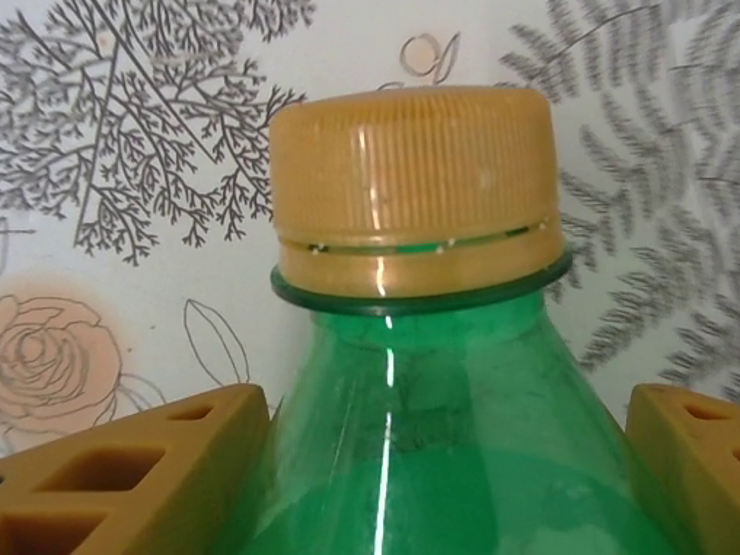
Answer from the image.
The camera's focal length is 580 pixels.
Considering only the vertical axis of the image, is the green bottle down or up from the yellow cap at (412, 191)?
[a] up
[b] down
[b] down
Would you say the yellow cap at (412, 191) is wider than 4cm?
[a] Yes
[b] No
[b] No
